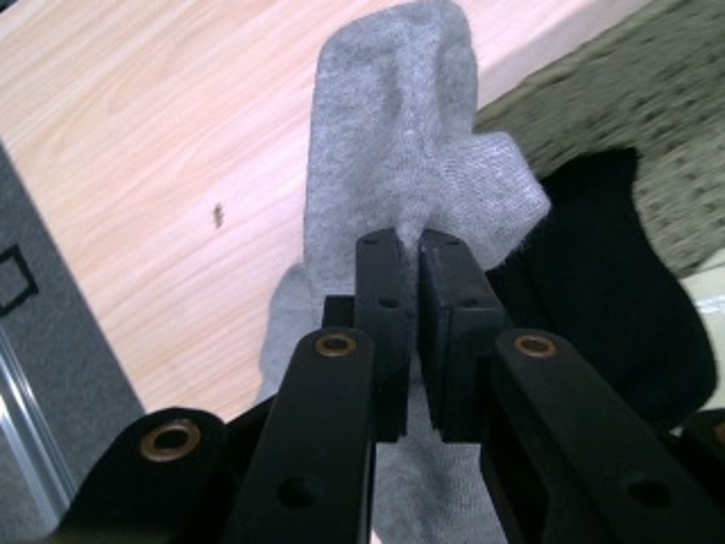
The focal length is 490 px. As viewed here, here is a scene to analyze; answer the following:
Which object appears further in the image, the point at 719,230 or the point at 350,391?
the point at 719,230

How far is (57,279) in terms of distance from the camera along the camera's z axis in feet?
3.477

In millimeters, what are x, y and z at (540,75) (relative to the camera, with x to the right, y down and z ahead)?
(67, -74, 184)

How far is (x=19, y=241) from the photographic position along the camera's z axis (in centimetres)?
107.9

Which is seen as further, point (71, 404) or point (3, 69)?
point (71, 404)

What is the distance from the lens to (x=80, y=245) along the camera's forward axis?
0.345 m

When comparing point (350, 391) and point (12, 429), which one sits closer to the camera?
point (350, 391)

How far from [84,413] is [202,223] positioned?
0.911m

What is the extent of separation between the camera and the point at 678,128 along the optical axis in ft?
0.921

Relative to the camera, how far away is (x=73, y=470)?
1035mm

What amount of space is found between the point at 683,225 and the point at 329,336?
0.278m

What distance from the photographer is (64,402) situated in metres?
1.045

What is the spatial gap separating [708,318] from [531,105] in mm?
160

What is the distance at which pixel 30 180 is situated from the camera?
13.93 inches

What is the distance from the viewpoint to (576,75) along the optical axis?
19.8 centimetres

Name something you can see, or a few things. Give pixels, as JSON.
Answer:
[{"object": "grey sock", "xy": [408, 171]}]

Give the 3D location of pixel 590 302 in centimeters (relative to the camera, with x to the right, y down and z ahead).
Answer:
(12.2, 1.6, 25.9)

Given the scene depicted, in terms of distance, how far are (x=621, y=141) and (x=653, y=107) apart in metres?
0.027
